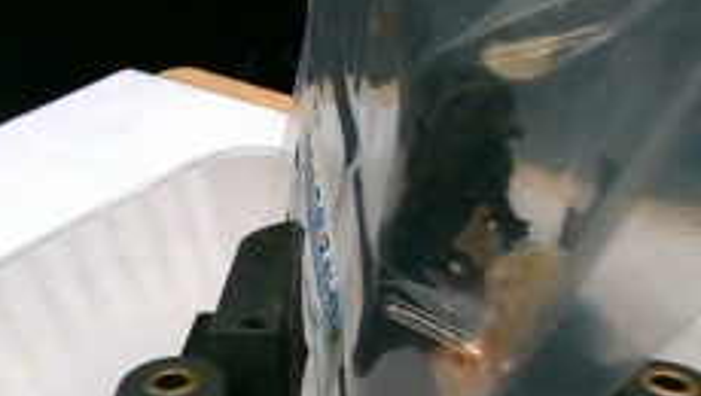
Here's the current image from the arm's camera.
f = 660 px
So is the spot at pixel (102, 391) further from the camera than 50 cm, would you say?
no
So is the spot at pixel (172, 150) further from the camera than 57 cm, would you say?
no
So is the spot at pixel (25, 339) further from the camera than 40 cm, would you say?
no
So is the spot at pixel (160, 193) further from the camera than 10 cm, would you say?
yes
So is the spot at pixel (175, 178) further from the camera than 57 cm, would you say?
no
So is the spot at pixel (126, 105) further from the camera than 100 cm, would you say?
no
